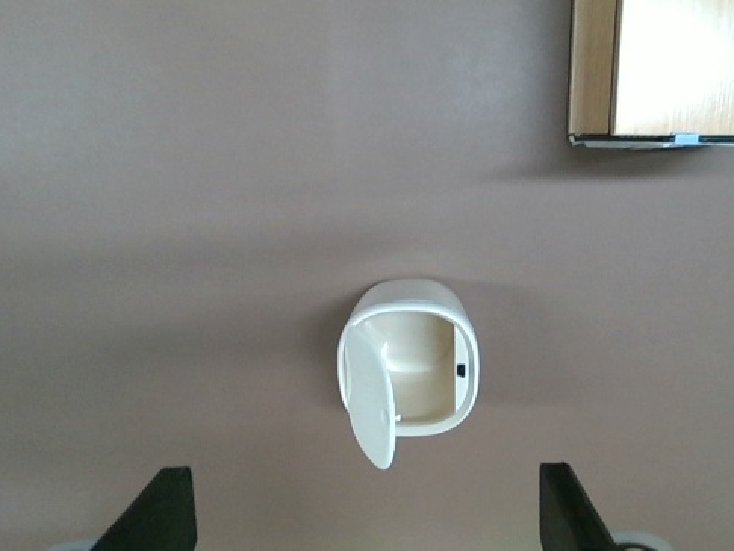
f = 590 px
Operator: From the camera's point of view, is the box at pixel (706, 15) or the trash can at pixel (418, 376) farther away?
A) the box
B) the trash can
Robot: B) the trash can
Operator: The lid at pixel (371, 407): more than 120 cm from the lens or not?
A) No
B) Yes
Robot: A) No
Operator: Need depth of point (149, 311) from the camera.
A) 71 cm
B) 34 cm
Robot: A) 71 cm
Operator: distance camera point (291, 521)
A) 20 cm
B) 39 cm
C) 147 cm
D) 75 cm
Robot: D) 75 cm
Operator: Camera distance of point (653, 303)?
A) 65 cm
B) 131 cm
Robot: A) 65 cm
Operator: Please report the distance between the lens and point (61, 530).
A) 49 cm
B) 125 cm
C) 78 cm
D) 198 cm
Robot: C) 78 cm
